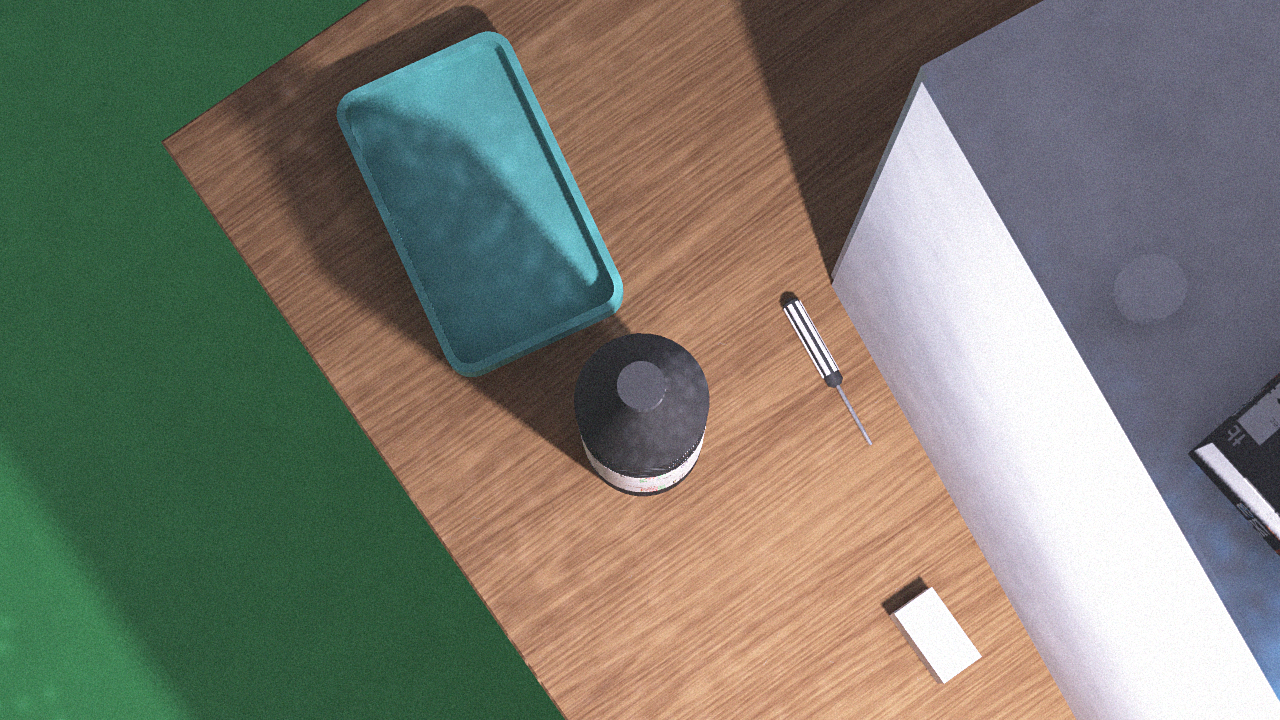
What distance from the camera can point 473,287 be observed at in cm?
182.8

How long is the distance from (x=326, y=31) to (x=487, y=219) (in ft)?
0.627

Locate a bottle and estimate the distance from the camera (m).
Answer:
(642,413), 1.524 m

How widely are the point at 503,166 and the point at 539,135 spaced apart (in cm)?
3.6

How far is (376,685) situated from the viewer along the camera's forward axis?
2646 millimetres

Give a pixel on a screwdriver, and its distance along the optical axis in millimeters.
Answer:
(818, 352), 1809 millimeters

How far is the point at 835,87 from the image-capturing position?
1850mm

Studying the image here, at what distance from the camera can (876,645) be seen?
5.885 feet

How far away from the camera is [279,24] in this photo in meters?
2.746

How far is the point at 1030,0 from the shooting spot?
185.9 centimetres

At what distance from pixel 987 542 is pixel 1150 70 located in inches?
23.73

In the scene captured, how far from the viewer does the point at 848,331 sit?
182.5 centimetres

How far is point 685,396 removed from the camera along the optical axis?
1.555 metres

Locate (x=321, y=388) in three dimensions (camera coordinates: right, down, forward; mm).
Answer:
(-350, 31, 2690)

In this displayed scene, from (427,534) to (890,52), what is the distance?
3.312 feet

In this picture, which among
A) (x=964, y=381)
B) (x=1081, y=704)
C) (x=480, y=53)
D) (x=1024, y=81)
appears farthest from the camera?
(x=480, y=53)

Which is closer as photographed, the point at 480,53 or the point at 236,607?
the point at 480,53

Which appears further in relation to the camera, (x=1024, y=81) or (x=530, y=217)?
(x=530, y=217)

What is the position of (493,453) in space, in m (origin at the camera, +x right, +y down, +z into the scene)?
(-0.109, 0.069, 1.814)
